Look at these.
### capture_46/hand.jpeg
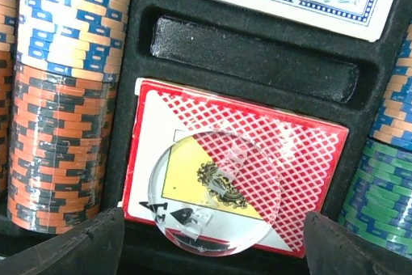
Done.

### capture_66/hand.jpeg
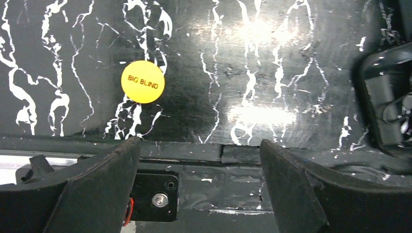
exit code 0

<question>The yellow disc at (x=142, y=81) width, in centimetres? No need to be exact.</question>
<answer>5</answer>
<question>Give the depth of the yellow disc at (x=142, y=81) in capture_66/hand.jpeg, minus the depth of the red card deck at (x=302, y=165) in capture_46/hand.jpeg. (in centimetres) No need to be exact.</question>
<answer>8</answer>
